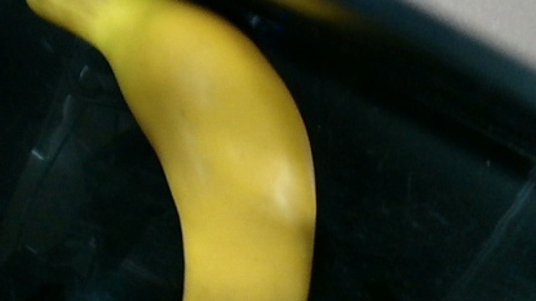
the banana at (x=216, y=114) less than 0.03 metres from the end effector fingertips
No.
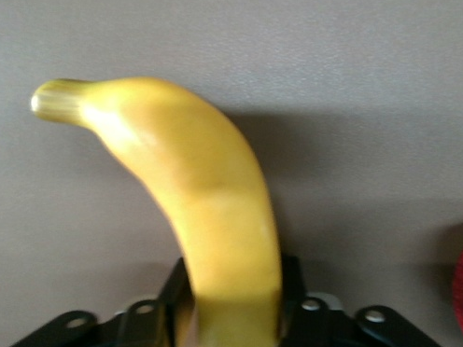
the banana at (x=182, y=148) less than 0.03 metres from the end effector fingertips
No.
